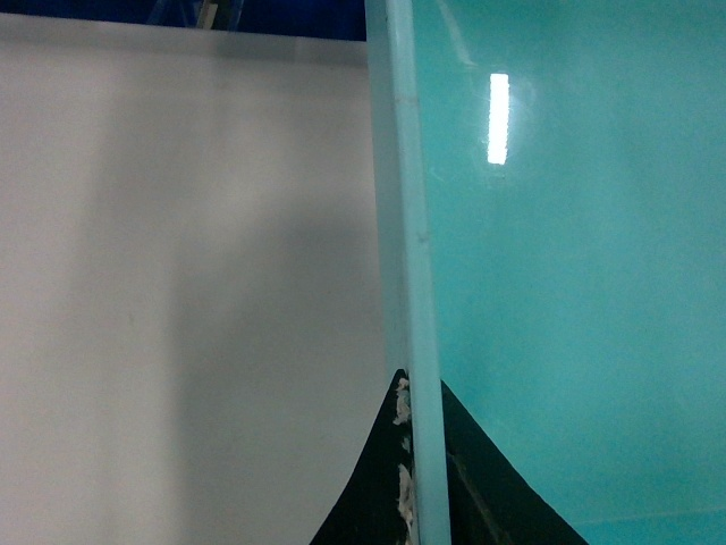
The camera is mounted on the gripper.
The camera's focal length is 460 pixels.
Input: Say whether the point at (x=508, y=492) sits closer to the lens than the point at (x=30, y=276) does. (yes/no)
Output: Yes
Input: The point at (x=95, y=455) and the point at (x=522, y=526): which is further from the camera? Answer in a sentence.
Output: Of the pair the point at (x=95, y=455) and the point at (x=522, y=526), the one farther out is the point at (x=95, y=455).
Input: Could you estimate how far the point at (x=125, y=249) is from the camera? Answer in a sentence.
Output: The camera is separated from the point at (x=125, y=249) by 0.297m.
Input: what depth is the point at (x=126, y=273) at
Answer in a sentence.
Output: Measured from the camera, the point at (x=126, y=273) is 0.290m away.
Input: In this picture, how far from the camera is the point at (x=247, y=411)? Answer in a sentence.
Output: The camera's distance to the point at (x=247, y=411) comes out to 0.263m.
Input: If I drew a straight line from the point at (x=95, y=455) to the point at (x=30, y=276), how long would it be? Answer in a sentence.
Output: The estimated distance from the point at (x=30, y=276) to the point at (x=95, y=455) is 0.121m.
